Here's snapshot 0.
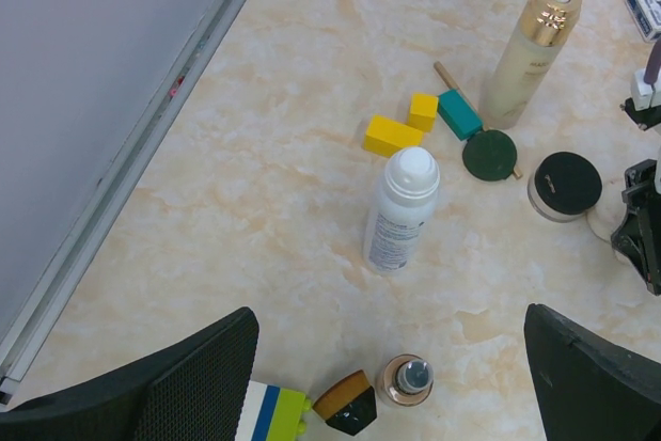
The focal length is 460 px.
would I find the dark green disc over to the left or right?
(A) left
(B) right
(B)
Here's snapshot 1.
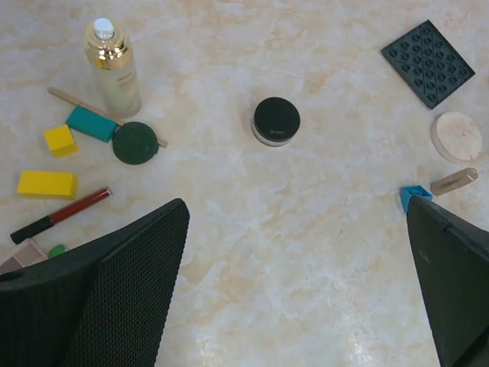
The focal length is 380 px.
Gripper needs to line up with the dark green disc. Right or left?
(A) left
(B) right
(A)
